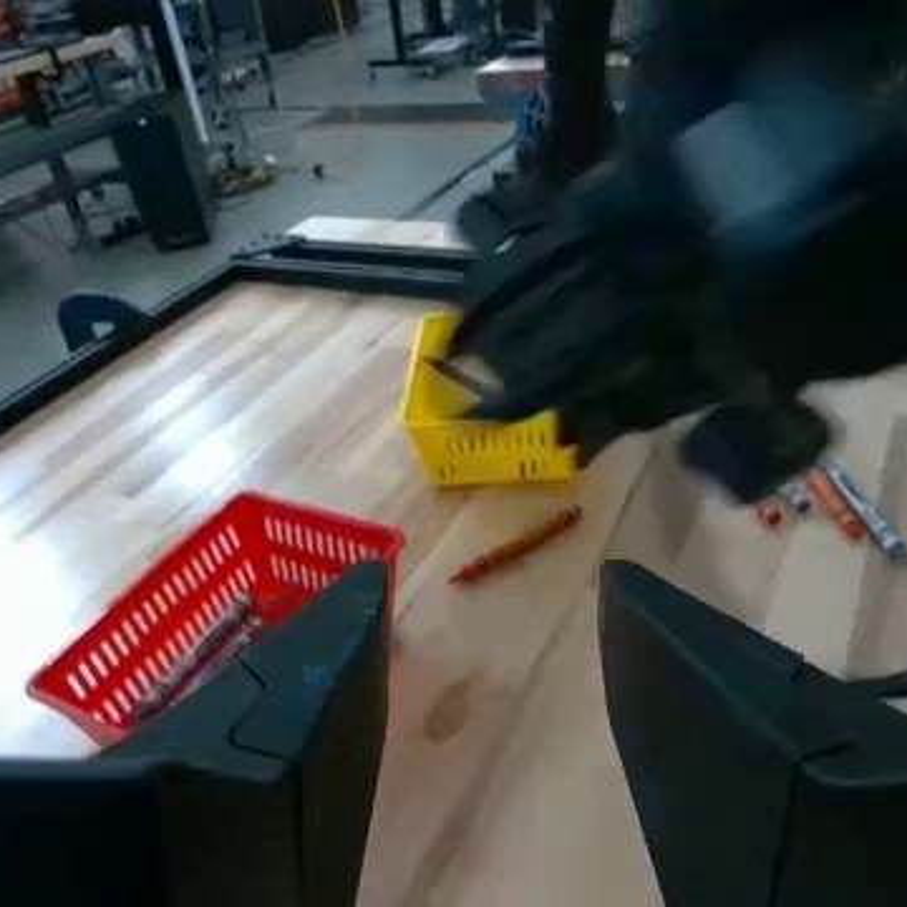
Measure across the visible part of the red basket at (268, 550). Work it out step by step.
Physical size ≈ 17.2 cm
Edges: (28, 690), (373, 524)
Apparent size = √((373 − 28)² + (690 − 524)²) = 383 px
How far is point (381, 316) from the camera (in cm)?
75.8
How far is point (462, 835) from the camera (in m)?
0.331
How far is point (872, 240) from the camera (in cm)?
19.3
